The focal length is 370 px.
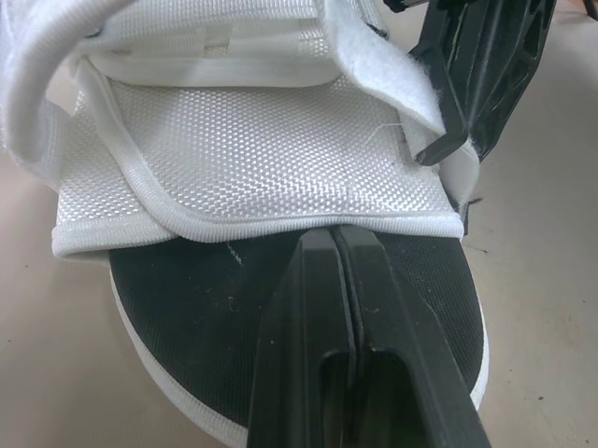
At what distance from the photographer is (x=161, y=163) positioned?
0.317 feet

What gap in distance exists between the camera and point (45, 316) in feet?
0.337

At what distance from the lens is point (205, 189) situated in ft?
0.303

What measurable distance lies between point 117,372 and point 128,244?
33 millimetres

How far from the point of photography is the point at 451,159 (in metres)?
0.106

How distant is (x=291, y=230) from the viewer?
9.2 cm

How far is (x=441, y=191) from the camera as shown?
0.105m

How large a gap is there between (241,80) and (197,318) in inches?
2.73

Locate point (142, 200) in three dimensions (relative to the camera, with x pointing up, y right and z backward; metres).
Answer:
(0.006, -0.041, -0.094)

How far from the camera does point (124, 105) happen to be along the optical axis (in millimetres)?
106

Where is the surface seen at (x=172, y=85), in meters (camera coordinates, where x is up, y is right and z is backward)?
(0.042, -0.038, -0.109)

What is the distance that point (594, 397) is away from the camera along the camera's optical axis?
94mm

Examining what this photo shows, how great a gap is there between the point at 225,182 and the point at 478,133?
0.069 m

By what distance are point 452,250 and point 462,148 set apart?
0.029m

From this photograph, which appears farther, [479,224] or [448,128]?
[479,224]

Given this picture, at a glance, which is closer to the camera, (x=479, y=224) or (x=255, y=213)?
(x=255, y=213)

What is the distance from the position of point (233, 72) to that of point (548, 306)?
119 millimetres

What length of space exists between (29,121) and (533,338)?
144 millimetres

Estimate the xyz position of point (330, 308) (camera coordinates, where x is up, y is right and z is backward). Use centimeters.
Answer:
(-1.4, 0.5, -6.1)

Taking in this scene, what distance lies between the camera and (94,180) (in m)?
0.098
